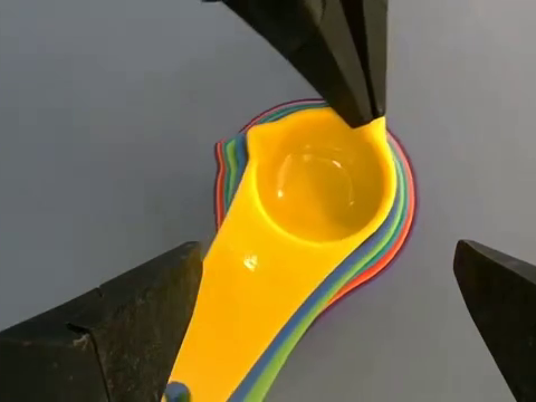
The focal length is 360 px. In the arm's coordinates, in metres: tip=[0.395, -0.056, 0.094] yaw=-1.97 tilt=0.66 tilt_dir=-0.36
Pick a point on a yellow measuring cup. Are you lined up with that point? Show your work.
Yellow measuring cup: pixel (313, 200)
Going straight down, the gripper lands at: (336, 271)
Offset right in the image ~ -0.008 m
Offset up in the image ~ 0.027 m
Image right, in the arm's axes = (cos(yaw), sin(yaw)) = (cos(-1.97), sin(-1.97)) = (-0.389, -0.921)
Image up, in the arm's axes = (-sin(yaw), cos(yaw)) = (0.921, -0.389)
Move = offset right * image right + offset up * image up = -0.008 * (-0.389, -0.921) + 0.027 * (0.921, -0.389) = (0.028, -0.003) m
Target = tip + move = (0.395, -0.056) + (0.028, -0.003) = (0.423, -0.059) m
Distance to move = sqrt(0.028**2 + (-0.003)**2) = 0.028 m
Lined up (within 0.02 m)? 0.028 >= 0.02, so no
